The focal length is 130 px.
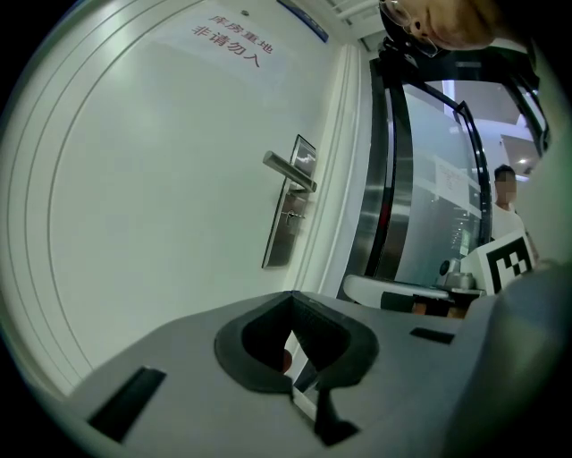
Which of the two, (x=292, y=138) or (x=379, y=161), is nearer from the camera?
(x=292, y=138)

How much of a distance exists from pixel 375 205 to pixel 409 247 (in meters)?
0.232

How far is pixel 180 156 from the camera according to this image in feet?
0.524

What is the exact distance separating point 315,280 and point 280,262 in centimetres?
12.2

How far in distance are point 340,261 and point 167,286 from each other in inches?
19.53

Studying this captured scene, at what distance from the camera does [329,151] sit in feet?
1.074

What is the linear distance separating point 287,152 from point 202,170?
183mm

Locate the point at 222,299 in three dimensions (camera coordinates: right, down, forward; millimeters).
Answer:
(-129, 144, 239)

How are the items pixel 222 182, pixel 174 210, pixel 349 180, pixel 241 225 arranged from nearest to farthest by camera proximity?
pixel 174 210 < pixel 222 182 < pixel 241 225 < pixel 349 180

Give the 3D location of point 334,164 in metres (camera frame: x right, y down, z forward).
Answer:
(0.132, -0.176, 0.341)

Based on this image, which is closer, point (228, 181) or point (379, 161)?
point (228, 181)

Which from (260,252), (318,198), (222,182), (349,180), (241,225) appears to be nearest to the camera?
(222,182)

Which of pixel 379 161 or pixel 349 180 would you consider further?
pixel 379 161

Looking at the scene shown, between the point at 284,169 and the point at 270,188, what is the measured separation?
68mm

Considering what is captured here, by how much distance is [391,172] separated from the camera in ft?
1.598

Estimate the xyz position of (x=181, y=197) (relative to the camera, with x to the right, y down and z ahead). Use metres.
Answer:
(-0.161, -0.047, 0.173)

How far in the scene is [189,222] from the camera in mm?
186

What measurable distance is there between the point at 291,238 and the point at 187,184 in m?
0.240

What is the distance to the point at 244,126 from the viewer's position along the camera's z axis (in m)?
0.210

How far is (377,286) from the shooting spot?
10.2 cm

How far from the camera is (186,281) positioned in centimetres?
19.1

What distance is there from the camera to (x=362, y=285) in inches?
4.47

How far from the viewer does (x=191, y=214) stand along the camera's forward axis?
0.613ft
